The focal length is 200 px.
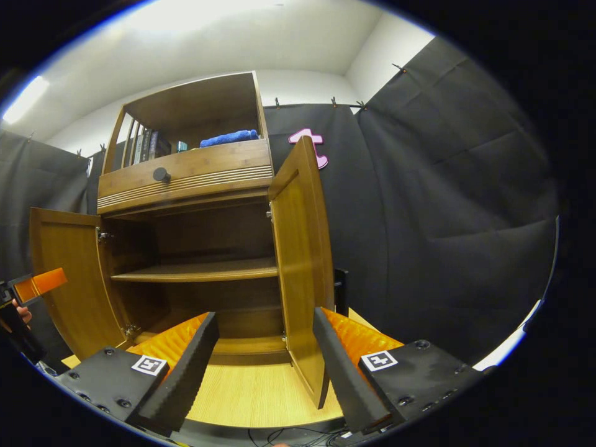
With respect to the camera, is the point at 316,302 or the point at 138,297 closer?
the point at 316,302

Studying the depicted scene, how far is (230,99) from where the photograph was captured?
685 millimetres

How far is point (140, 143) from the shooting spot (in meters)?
0.624

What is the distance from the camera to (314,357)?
0.253 meters

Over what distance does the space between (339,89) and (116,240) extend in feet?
6.674

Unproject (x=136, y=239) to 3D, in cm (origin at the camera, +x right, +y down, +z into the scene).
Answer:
(-65.7, 7.2, 61.8)

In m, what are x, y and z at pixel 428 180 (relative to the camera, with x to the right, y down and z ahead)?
(0.701, -0.251, 0.864)

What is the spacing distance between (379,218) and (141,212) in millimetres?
1166

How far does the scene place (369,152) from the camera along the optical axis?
3.900 ft

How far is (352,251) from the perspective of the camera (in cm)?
110.0

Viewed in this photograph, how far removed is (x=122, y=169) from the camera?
42.5 cm

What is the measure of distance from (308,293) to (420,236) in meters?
0.945

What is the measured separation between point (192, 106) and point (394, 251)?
4.513ft

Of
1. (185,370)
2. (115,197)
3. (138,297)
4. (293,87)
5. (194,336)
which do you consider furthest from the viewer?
(293,87)

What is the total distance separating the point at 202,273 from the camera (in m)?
0.500

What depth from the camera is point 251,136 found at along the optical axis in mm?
524

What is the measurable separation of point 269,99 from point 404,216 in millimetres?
1265

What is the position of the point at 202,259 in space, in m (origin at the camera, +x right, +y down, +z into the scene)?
(-0.428, 0.189, 0.812)

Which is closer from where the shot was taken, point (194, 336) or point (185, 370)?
point (185, 370)

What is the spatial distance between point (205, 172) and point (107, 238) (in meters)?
0.449

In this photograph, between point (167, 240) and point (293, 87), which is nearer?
point (167, 240)

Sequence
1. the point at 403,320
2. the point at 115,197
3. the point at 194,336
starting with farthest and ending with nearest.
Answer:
the point at 403,320, the point at 115,197, the point at 194,336

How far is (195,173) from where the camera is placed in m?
0.466
